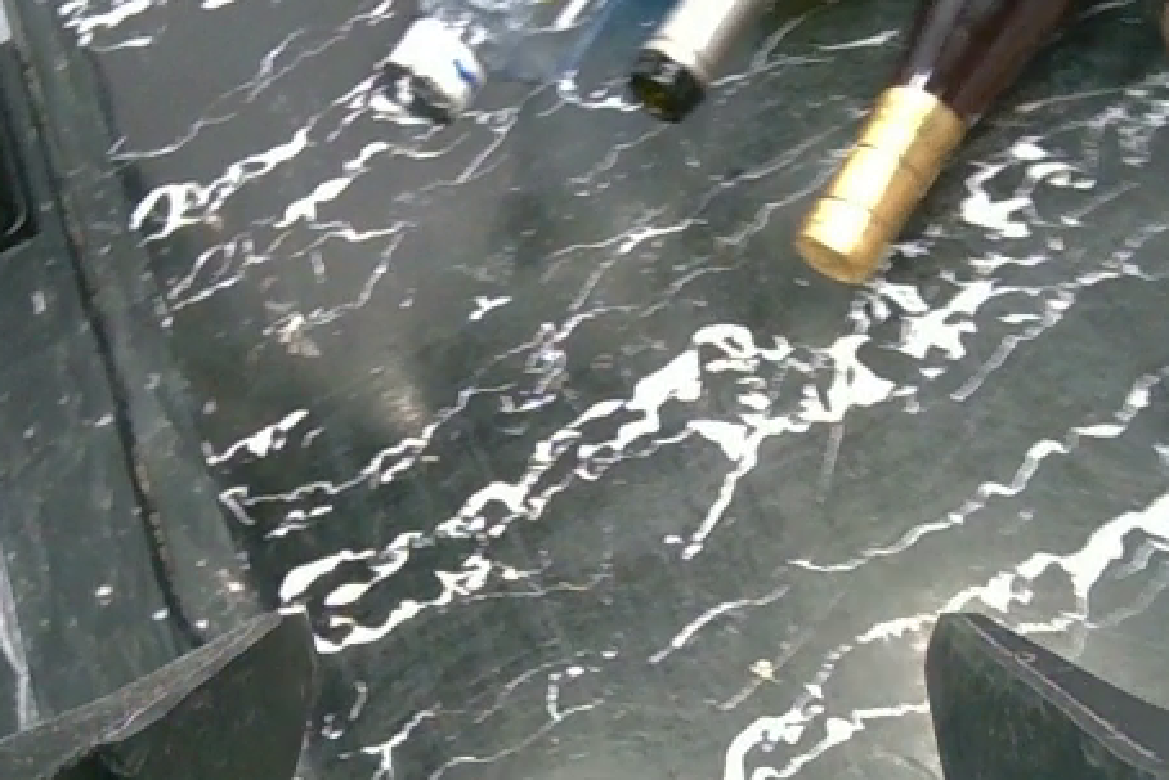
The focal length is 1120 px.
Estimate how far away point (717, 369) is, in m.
0.42
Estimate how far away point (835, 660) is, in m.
0.38
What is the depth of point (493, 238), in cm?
46.2
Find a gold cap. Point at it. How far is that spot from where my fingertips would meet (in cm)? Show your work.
Where the fingertips would meet: pixel (618, 633), depth ≈ 14.9 cm
Gold cap: pixel (881, 181), depth ≈ 37.0 cm
Ahead = object depth - fingertip depth = 37.0 - 14.9 = 22.1 cm
Right of the fingertips ≈ 8.5 cm
Down from the fingertips ≈ -12.2 cm
Distance = √(ahead² + right² + down²) = √(22.1² + 8.5² + (-12.2)²) = 26.6 cm
